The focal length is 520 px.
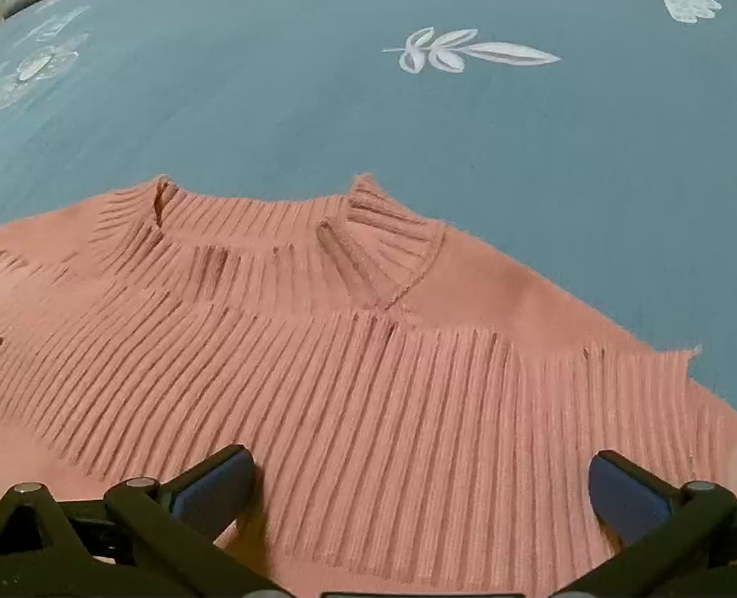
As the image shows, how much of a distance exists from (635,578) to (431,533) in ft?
0.267

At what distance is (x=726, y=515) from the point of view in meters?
0.069

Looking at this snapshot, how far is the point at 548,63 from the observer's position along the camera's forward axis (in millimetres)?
314

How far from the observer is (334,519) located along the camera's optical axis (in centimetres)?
13.7

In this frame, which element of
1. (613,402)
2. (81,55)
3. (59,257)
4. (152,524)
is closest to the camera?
(152,524)

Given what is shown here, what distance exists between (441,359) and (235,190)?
0.518 feet

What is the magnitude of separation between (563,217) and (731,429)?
12.1cm

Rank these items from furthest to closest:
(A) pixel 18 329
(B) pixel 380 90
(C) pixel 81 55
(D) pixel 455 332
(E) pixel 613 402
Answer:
(C) pixel 81 55, (B) pixel 380 90, (A) pixel 18 329, (D) pixel 455 332, (E) pixel 613 402

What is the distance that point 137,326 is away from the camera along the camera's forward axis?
19.7cm

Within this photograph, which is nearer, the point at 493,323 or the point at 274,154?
the point at 493,323

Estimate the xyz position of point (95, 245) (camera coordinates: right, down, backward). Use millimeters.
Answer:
(-145, -30, -250)

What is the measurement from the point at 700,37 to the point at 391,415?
41.3 cm

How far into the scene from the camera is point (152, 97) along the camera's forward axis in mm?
366

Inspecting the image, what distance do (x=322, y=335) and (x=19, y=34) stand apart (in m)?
0.951

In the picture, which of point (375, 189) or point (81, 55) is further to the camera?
point (81, 55)

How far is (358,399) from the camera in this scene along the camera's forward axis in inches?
6.40

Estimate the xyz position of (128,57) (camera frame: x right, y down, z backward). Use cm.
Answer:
(-24.2, -24.1, -44.3)

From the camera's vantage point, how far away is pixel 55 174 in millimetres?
323

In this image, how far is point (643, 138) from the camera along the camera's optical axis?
0.832 feet

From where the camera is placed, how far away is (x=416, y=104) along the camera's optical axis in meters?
0.296

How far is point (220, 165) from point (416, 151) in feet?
0.365

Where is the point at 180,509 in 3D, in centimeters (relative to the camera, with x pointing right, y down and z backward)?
(-3.9, 4.1, -9.4)
